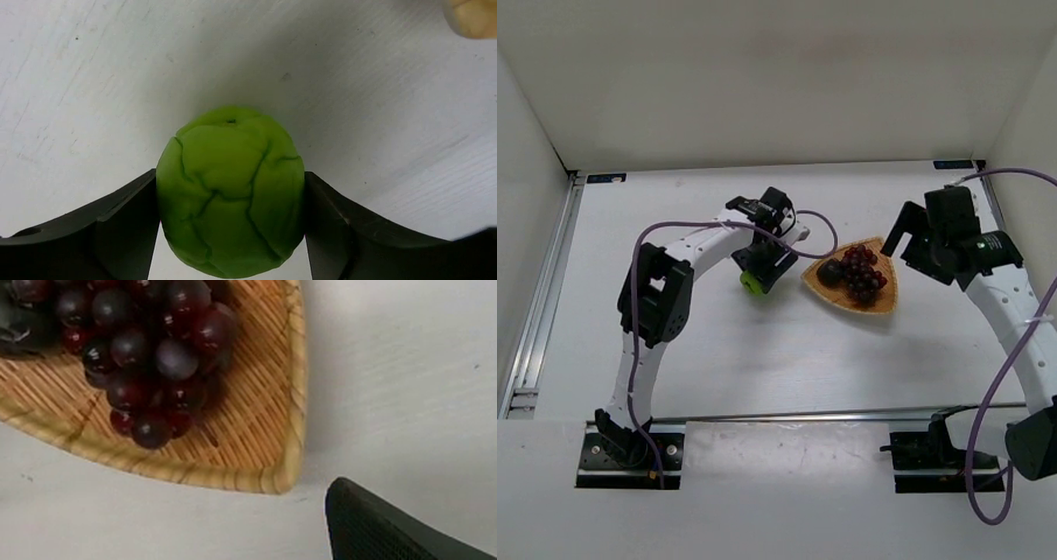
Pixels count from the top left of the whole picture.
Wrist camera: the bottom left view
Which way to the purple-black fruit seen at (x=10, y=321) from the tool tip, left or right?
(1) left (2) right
(1) left
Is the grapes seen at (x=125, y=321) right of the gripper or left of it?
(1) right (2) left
(2) left
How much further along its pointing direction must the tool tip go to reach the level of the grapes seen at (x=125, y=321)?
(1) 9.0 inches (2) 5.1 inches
(2) 5.1 inches
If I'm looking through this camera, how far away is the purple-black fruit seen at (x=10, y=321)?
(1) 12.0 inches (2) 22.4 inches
(1) 12.0 inches
